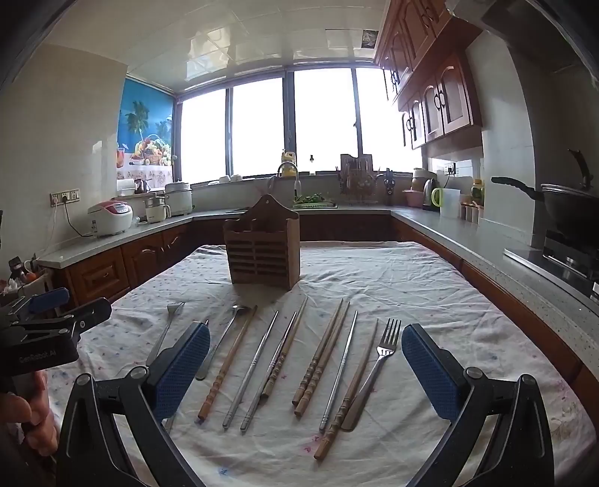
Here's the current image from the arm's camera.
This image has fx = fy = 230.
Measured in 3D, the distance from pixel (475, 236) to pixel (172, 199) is 210.5 centimeters.
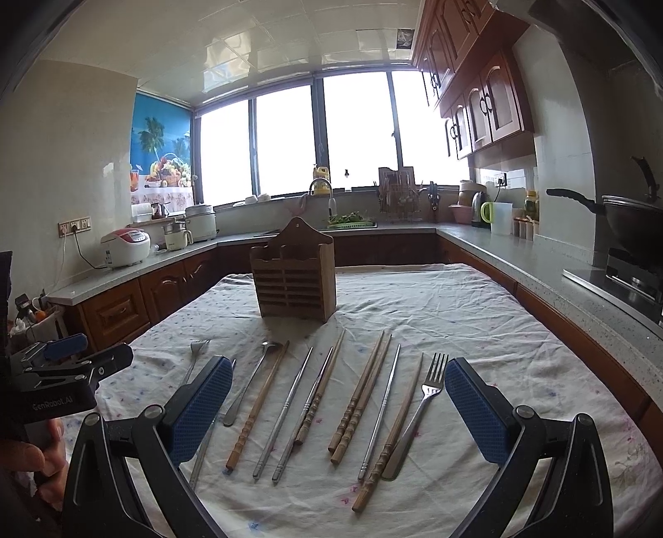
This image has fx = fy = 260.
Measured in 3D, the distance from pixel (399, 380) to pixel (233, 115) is 272.1 centimeters.
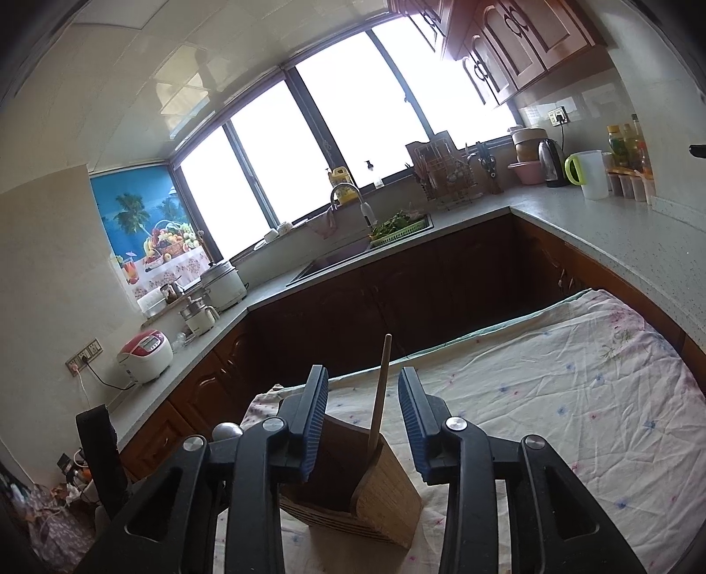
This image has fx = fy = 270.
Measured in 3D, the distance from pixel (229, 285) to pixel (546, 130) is 222.1 centimeters.
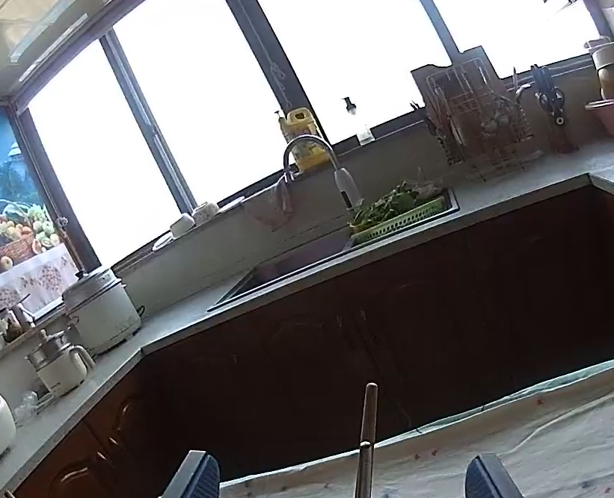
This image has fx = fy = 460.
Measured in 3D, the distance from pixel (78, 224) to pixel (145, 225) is 42.2 centimeters.
